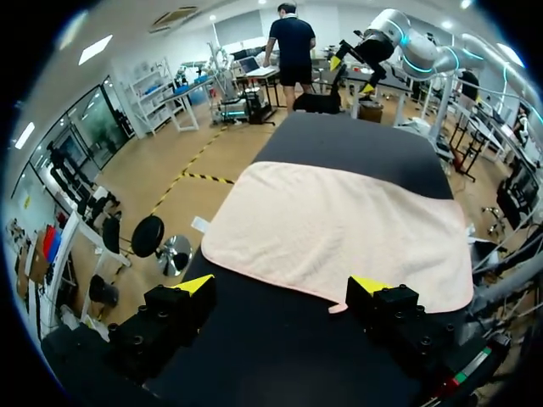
Looking through the camera, the towel at (338, 232) is about 37 cm away.
The camera sees pixel (249, 120) at a depth of 213 cm.
Relative to the camera, pixel (389, 98) sits at a depth of 232 cm.
The depth at pixel (262, 127) is 205 cm.
Pixel (218, 141) has a depth from the camera of 200 cm.
Measured in 3D, the distance from pixel (218, 141) to the towel at (338, 232) is 205 cm.
